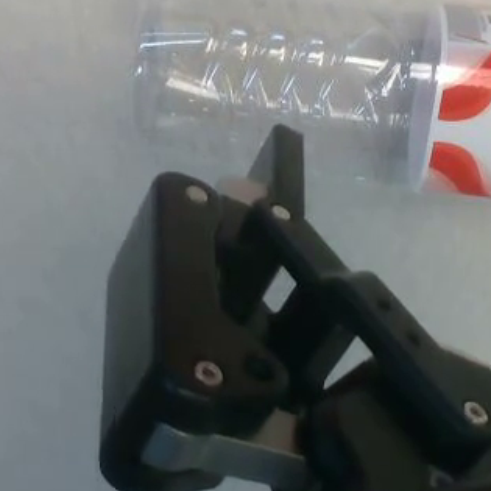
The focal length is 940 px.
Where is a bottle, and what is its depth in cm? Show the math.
Position in the image: (462, 98)
Endpoints: (433, 190), (452, 4)
Span in the image = √((452 - 433)² + (190 - 4)²) = 187 px
Actual span ≈ 6.7 cm
Depth = focal length × actual span / span in the image = 940 × 6.7 / 187 = 33.7 cm
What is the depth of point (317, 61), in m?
0.336
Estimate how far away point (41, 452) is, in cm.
52.1
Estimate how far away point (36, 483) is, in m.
0.535
